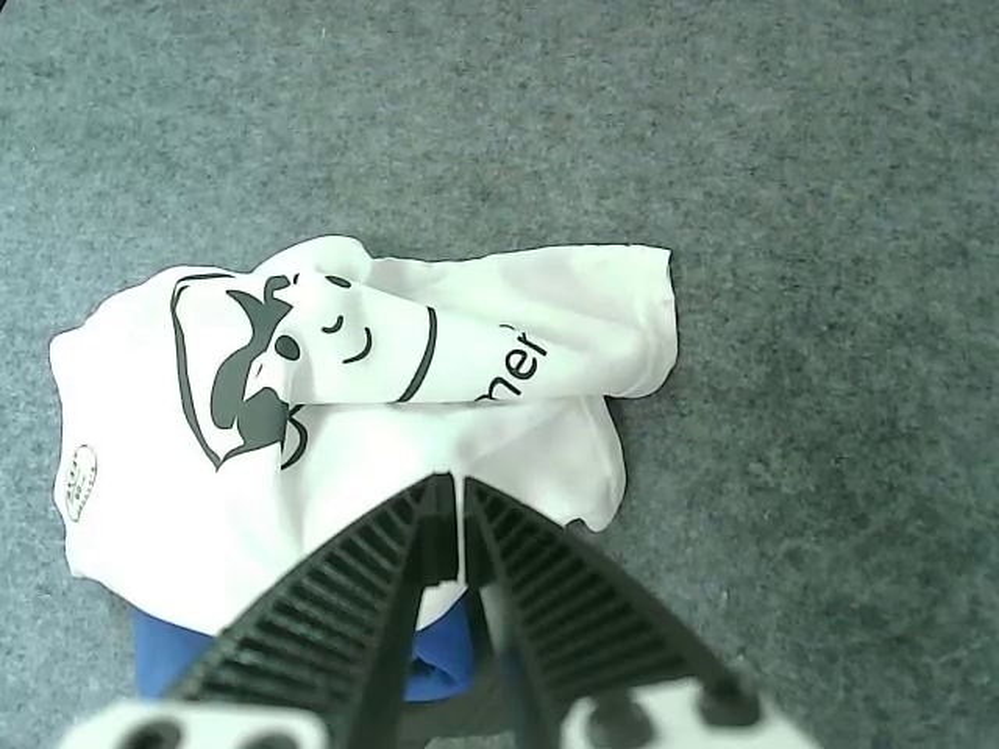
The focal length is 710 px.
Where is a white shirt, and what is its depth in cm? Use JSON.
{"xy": [375, 406], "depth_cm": 25.7}
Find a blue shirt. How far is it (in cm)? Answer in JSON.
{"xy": [430, 671], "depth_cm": 24.1}
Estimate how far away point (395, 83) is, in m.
0.356
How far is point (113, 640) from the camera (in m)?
0.314
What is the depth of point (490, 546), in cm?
11.1
